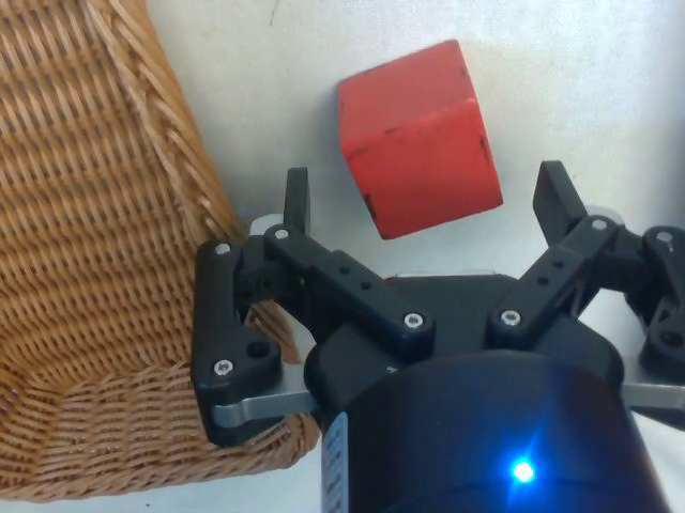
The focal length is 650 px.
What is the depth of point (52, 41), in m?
0.23
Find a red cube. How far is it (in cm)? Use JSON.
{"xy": [419, 136], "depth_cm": 21.9}
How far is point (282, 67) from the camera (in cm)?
25.2
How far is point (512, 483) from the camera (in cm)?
9.7
